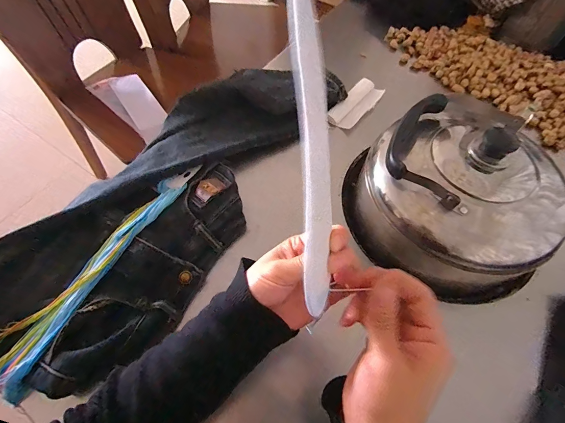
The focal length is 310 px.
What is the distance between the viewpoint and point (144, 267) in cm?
38.8

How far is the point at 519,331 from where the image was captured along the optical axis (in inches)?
15.75

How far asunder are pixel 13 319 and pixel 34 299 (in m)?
0.028

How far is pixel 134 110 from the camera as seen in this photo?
3.023ft

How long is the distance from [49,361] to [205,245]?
0.673 feet

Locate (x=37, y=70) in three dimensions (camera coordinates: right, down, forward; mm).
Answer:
(-761, -440, 933)

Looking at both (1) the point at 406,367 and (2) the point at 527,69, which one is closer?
(1) the point at 406,367

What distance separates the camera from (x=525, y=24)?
2.148 feet

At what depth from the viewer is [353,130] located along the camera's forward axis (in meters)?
0.566

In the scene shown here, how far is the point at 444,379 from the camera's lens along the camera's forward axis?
0.202 m

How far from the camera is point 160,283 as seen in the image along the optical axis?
1.263ft

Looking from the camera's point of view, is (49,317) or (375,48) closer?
(49,317)

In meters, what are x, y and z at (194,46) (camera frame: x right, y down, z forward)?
(-0.358, -0.668, 1.227)

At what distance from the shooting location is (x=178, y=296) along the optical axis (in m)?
0.387

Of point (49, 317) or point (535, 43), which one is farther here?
point (535, 43)

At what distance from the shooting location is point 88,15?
3.029 ft

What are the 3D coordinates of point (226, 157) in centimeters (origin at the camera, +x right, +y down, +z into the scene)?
(-8.7, -8.5, 48.0)

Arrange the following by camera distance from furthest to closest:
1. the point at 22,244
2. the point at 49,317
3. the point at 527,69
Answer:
the point at 527,69
the point at 22,244
the point at 49,317

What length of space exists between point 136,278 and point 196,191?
0.139 metres

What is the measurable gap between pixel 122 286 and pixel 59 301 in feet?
0.242

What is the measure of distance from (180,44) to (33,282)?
3.489 feet

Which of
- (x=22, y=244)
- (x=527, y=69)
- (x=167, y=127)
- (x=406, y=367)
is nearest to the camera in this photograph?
(x=406, y=367)

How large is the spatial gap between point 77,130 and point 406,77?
1.106m
